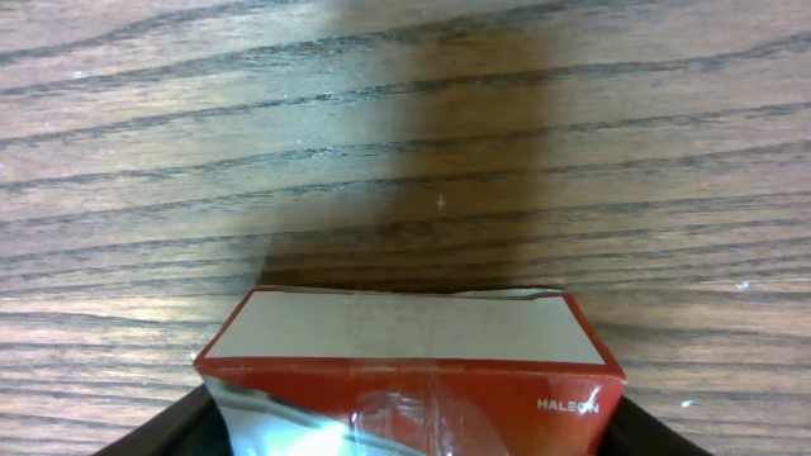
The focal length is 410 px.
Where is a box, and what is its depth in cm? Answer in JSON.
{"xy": [370, 374], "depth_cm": 6.6}
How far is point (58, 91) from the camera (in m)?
0.081
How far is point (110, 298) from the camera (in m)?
0.099
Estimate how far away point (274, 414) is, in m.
0.069
